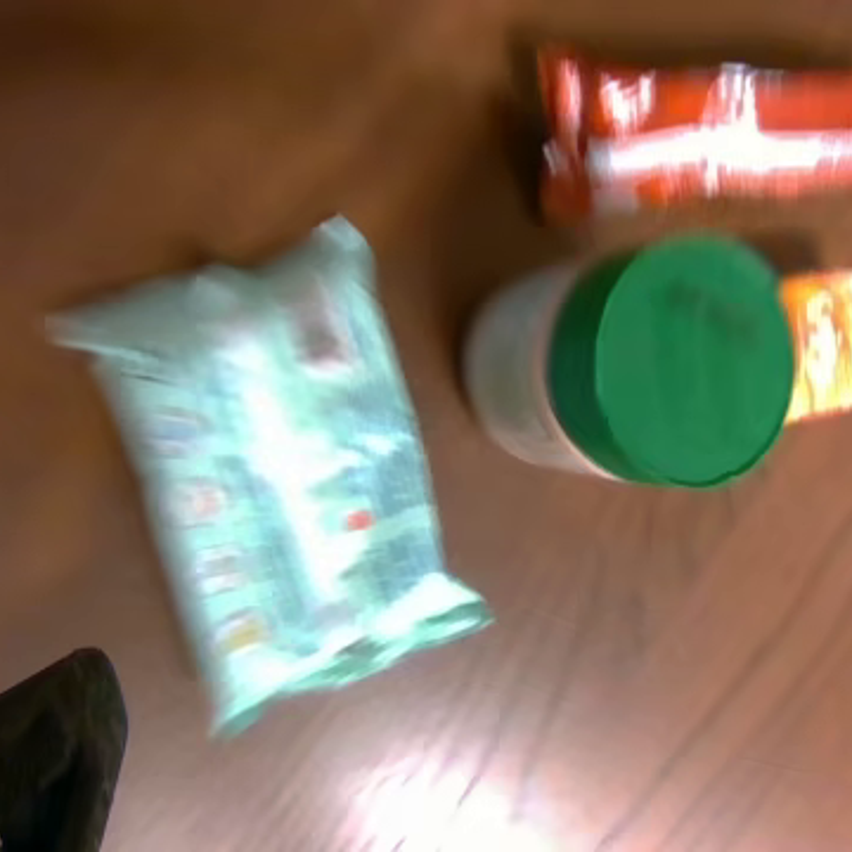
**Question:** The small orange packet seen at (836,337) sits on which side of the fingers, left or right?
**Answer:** right

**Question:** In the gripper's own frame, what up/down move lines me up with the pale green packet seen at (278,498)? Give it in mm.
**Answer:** down 45 millimetres

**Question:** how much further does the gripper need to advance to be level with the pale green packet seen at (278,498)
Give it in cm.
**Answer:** ~12.8 centimetres

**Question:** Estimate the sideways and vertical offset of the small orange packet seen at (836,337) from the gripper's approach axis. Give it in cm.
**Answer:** right 13.1 centimetres and down 2.1 centimetres

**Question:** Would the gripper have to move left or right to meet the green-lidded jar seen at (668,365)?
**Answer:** right

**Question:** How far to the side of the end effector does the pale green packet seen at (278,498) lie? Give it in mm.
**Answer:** left 65 millimetres

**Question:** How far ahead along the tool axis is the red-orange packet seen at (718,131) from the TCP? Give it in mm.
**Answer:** ~224 millimetres

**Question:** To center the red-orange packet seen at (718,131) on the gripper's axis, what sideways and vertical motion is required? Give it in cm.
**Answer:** right 8.0 centimetres and up 5.2 centimetres

